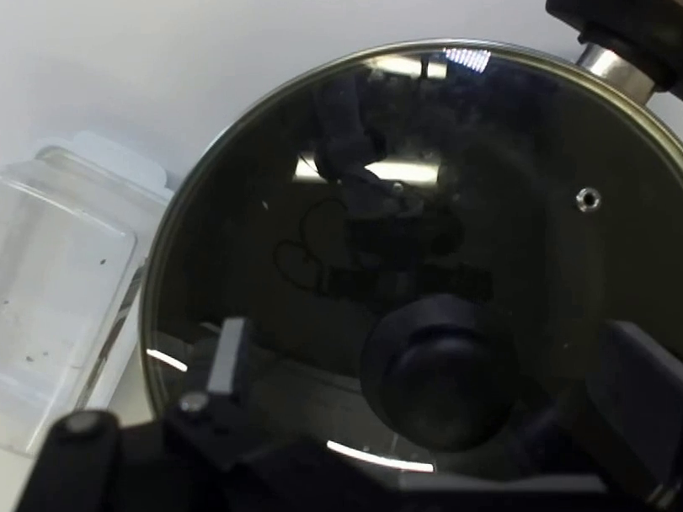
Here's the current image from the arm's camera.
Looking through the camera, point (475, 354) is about 22.5 centimeters away.
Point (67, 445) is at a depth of 9.8 centimeters.
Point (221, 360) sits 13.1 centimeters from the camera.
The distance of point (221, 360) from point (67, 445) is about 3.9 centimeters.
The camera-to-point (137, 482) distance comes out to 10.6 centimeters.
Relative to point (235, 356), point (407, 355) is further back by 9.5 centimeters.
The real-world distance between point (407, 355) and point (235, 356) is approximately 10.7 centimeters.
